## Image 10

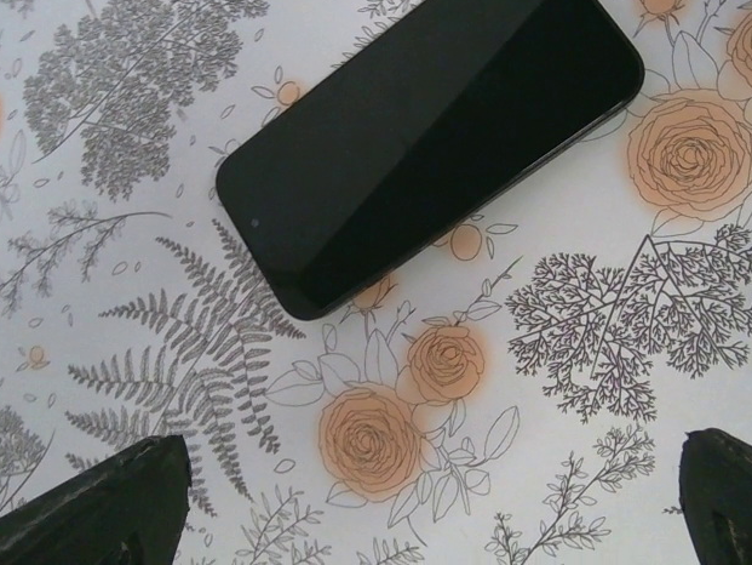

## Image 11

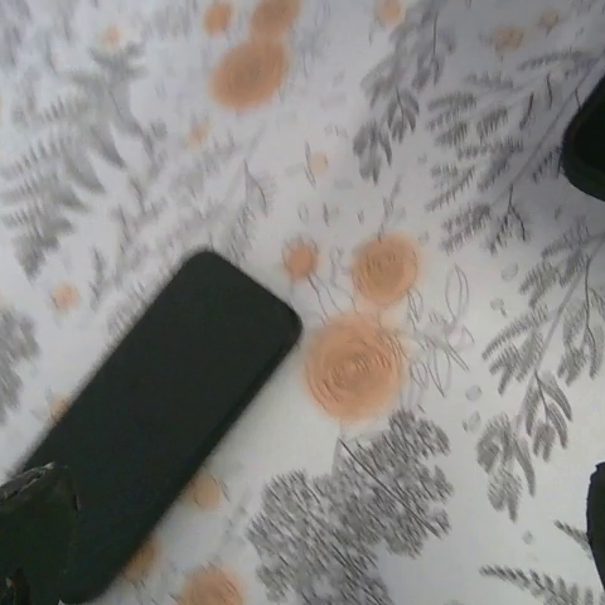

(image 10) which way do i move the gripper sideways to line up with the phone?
Right
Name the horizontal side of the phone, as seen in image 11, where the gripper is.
Right
